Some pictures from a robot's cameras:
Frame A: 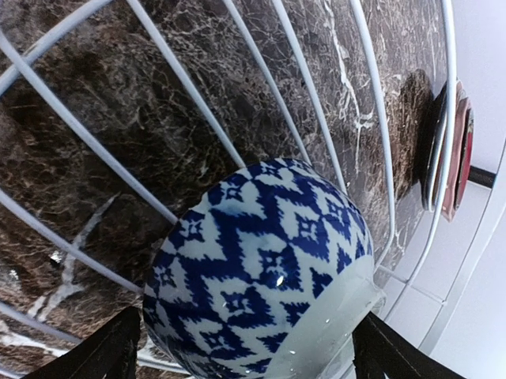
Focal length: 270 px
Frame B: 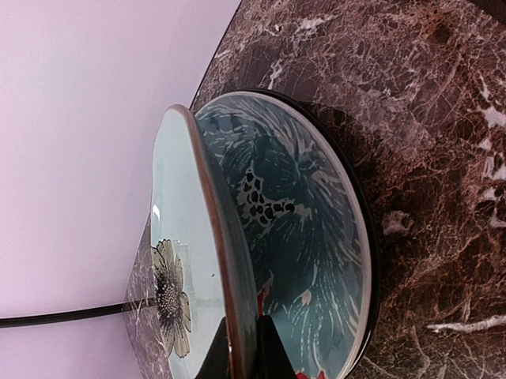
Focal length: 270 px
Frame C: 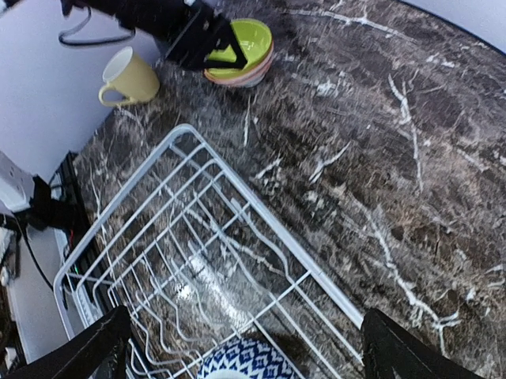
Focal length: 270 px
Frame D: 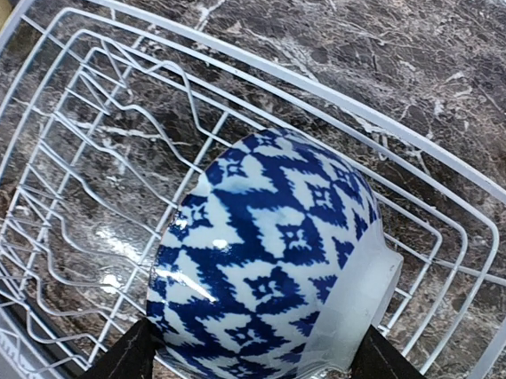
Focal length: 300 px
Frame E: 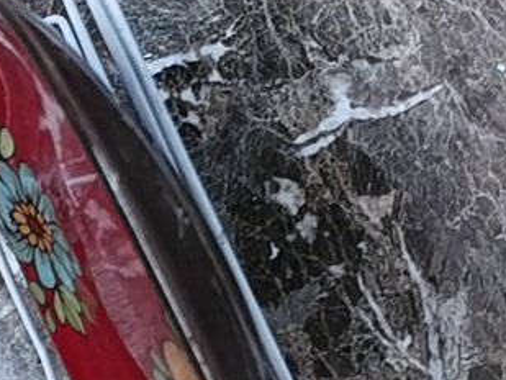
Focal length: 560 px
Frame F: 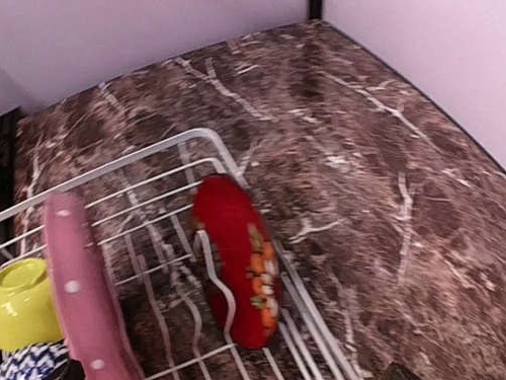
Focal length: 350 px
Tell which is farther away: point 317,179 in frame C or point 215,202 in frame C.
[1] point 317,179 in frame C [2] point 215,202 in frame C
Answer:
2
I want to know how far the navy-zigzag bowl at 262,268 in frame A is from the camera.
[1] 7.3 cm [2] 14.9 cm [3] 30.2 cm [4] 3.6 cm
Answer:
1
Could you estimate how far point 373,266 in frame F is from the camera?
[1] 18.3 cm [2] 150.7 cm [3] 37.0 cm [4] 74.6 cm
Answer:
3
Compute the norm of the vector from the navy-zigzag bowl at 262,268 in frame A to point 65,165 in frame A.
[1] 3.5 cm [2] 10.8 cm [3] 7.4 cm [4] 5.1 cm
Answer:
3
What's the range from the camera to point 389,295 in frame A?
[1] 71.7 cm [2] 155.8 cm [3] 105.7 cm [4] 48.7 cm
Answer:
4
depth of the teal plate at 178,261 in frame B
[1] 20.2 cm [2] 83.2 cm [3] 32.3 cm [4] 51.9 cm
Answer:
1
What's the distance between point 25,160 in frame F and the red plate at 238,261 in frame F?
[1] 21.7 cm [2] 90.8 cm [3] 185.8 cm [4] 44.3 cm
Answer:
4
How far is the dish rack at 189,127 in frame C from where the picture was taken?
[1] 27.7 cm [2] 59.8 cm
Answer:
1
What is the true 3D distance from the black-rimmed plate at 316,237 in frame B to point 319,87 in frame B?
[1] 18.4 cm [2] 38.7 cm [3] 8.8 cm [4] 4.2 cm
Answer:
3
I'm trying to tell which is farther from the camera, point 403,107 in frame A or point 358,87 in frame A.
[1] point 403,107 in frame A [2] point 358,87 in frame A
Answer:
1
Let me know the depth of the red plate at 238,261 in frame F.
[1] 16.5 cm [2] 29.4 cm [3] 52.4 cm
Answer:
2
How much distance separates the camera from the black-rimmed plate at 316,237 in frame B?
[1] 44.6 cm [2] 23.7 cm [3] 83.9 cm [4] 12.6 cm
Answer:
4
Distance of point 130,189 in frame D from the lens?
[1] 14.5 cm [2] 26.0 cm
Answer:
2
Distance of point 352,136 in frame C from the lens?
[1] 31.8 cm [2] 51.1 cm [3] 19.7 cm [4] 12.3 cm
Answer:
1
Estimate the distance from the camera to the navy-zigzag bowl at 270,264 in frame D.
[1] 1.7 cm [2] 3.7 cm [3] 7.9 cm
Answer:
3
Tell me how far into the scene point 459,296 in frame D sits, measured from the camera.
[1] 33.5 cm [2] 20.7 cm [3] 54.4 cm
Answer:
2
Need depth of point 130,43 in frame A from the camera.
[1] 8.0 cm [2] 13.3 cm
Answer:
1
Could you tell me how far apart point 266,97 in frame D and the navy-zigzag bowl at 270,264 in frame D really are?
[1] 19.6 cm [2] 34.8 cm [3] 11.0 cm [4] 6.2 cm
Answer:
1
